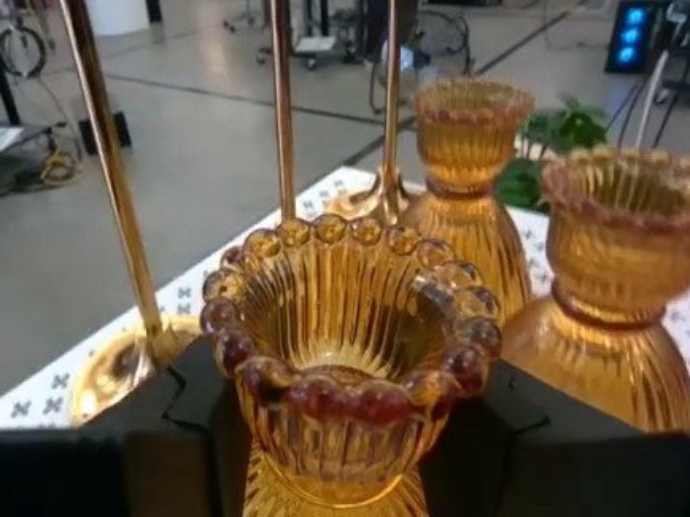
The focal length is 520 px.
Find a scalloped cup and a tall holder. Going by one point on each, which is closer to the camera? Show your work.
Scalloped cup: at (348, 317), depth ≈ 10.0 cm
Tall holder: at (143, 347), depth ≈ 17.5 cm
Comparison: 10.0 < 17.5
Closer: scalloped cup
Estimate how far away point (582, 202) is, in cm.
10.8
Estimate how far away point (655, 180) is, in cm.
11.2
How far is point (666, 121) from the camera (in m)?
2.68
